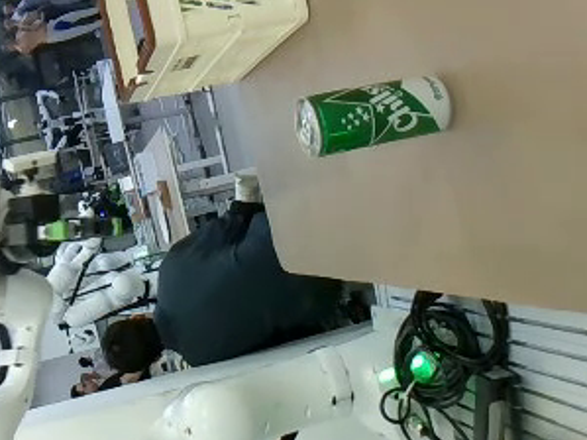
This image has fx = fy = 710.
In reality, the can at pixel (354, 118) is 0.053m wide.
